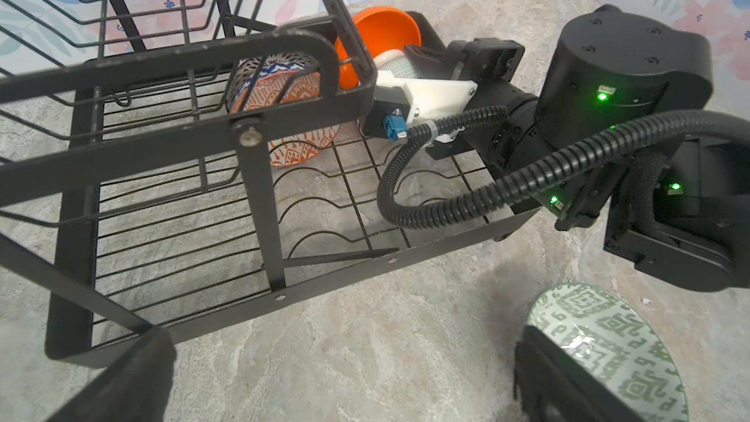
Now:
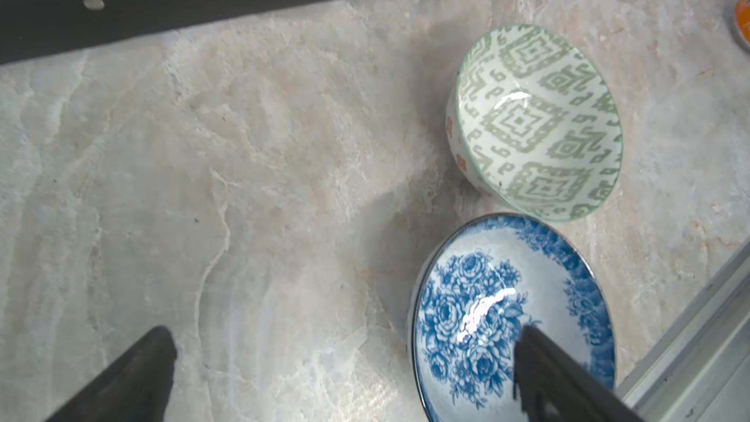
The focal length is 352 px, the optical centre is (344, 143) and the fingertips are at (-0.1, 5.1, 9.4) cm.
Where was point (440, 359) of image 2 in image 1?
out of view
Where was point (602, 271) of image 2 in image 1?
out of view
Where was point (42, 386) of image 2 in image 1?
out of view
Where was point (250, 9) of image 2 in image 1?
[365, 278]
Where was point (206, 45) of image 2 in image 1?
[330, 297]
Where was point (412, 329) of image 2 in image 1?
out of view
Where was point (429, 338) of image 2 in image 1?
out of view
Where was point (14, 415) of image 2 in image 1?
out of view
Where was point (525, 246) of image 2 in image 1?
out of view
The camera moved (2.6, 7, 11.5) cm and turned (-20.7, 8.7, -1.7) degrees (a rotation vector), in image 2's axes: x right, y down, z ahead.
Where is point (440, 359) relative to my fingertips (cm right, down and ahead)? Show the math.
Match in image 1: out of view, so can't triangulate
Depth by eye ≈ 20.8 cm
Right of the camera ≈ 5.7 cm
Down from the camera ≈ 12.0 cm
From the fingertips = (right, down, depth) − fingertips = (5.7, 12.0, 20.8) − (-0.1, 5.1, 9.4) = (5.8, 6.9, 11.4) cm
Between the fingers? no
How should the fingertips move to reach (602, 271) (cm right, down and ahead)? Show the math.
Match in image 1: out of view, so can't triangulate
Depth by eye ≈ 26.4 cm
Right of the camera ≈ 19.4 cm
Down from the camera ≈ 9.0 cm
From the fingertips = (right, down, depth) − fingertips = (19.4, 9.0, 26.4) − (-0.1, 5.1, 9.4) = (19.5, 3.9, 17.0) cm
Between the fingers? no
